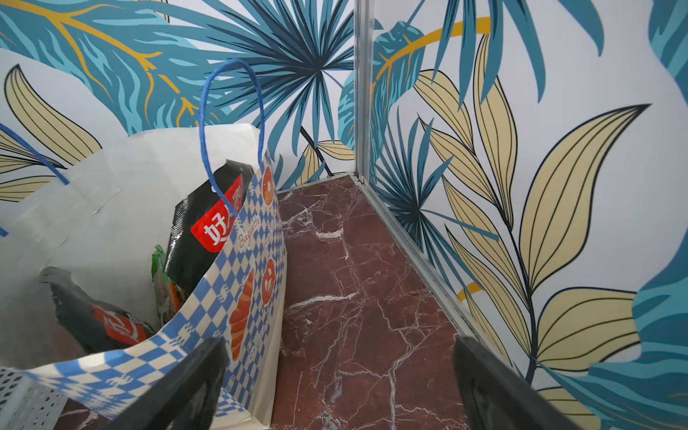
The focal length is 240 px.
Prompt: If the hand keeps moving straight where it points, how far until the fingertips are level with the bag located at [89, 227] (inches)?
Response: 7.3 inches

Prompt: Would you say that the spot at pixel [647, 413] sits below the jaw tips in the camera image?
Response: yes

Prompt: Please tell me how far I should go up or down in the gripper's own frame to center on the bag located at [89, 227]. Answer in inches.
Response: 2.3 inches down

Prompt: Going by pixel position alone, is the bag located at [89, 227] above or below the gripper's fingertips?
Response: above

